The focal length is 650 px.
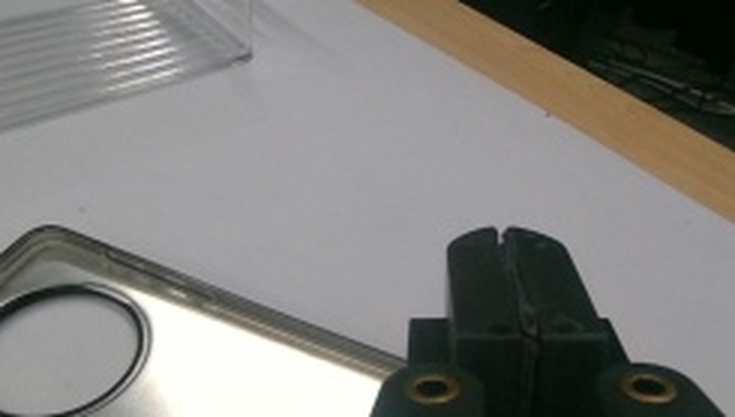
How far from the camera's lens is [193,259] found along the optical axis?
266mm

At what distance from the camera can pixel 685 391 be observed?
0.064 m

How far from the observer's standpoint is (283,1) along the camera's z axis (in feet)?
1.423

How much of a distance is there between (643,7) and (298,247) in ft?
6.147

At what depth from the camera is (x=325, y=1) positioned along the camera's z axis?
0.440m

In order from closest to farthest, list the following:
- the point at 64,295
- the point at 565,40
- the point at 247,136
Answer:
the point at 64,295, the point at 247,136, the point at 565,40

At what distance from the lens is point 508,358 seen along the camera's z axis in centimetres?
7.4

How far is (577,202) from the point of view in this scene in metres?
0.310

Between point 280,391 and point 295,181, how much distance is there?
110 millimetres

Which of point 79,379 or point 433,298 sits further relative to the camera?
point 433,298

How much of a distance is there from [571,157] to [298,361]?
0.186m

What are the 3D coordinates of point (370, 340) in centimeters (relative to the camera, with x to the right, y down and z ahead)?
(0.2, 4.9, 24.2)

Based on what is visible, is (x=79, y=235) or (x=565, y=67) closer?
(x=79, y=235)

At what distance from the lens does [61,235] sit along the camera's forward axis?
0.265 meters

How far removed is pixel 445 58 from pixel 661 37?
174.2 centimetres

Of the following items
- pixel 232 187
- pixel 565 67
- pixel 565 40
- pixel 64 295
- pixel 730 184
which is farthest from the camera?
pixel 565 40

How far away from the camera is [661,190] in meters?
0.322

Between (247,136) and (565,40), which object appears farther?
(565,40)

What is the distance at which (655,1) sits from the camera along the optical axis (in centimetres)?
181.6

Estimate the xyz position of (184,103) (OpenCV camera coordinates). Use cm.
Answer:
(-9.0, -5.2, 34.2)

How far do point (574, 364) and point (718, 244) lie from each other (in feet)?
0.867

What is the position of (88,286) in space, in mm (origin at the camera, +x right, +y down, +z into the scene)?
(-101, 29, 250)

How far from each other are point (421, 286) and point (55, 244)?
141mm
